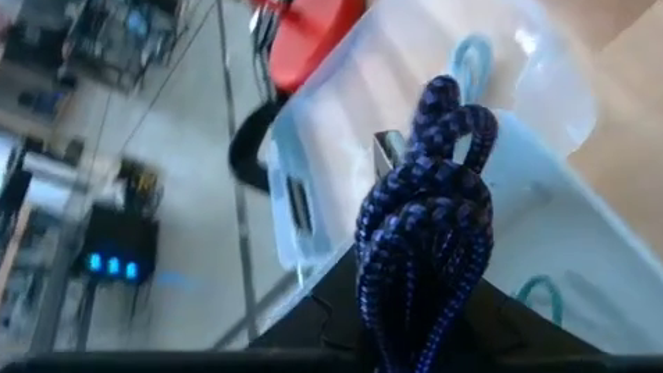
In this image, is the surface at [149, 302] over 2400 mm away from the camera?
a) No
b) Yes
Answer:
b) Yes
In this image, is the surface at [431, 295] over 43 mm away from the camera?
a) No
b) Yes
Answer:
b) Yes
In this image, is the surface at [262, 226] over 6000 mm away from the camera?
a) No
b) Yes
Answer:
a) No
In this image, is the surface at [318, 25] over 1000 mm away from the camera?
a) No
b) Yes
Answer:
a) No
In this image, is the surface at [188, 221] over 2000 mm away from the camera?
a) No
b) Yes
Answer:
b) Yes
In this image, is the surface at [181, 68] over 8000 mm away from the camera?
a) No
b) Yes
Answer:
a) No
